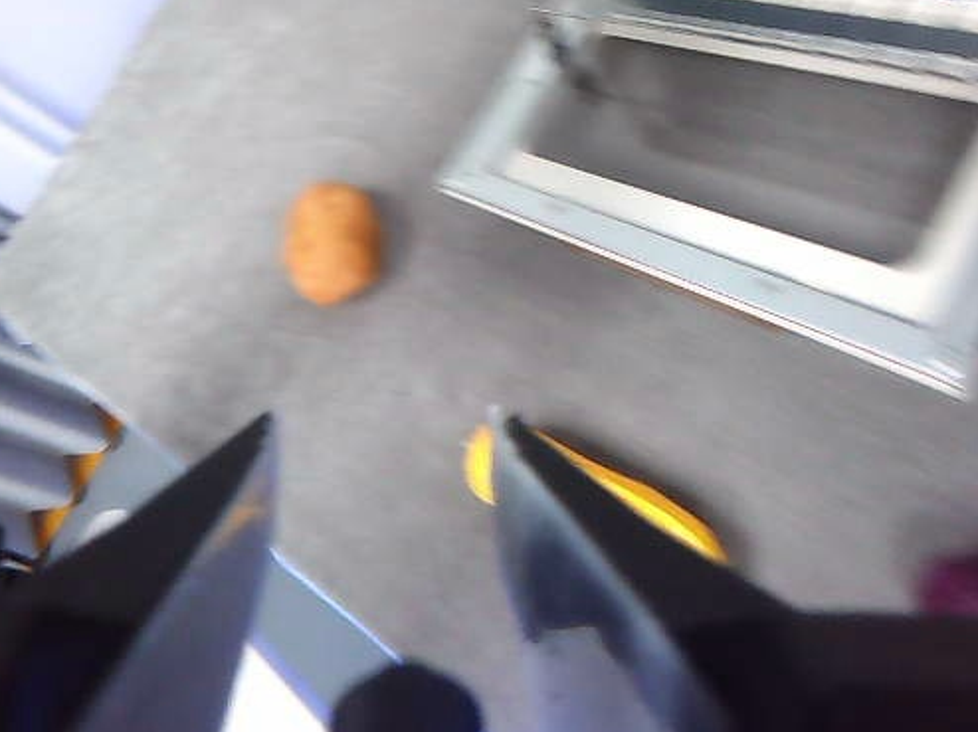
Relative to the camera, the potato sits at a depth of 56.6 centimeters.
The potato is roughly 7.1 centimeters across.
